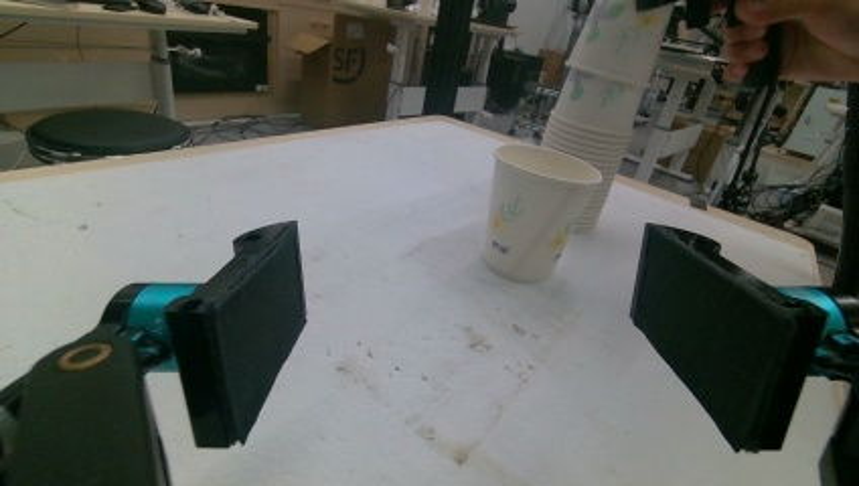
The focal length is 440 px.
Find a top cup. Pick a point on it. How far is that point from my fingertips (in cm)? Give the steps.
Where the fingertips would meet: at (467, 271), depth ≈ 11.4 cm
Top cup: at (618, 43), depth ≈ 33.6 cm
Forward = object depth − fingertip depth = 33.6 − 11.4 = 22.2 cm
Right of the fingertips ≈ 13.6 cm
Down from the fingertips ≈ -16.1 cm
Straight-line distance = √(forward² + right² + down²) = √(22.2² + 13.6² + (-16.1)²) = 30.6 cm
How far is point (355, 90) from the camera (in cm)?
256.9
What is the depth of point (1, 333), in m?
0.199
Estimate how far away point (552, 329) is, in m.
0.269
